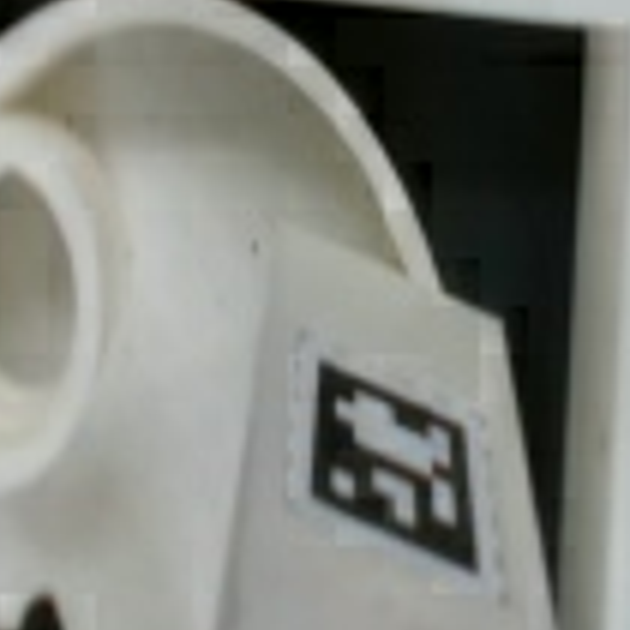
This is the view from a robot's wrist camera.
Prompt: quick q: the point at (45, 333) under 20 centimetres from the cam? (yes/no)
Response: yes

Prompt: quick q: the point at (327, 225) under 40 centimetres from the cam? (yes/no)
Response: yes

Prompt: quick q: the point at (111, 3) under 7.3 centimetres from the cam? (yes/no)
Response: no

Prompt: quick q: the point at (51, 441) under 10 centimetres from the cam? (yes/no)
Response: no

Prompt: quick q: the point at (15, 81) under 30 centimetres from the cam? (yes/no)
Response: yes

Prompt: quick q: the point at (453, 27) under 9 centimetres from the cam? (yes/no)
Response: no

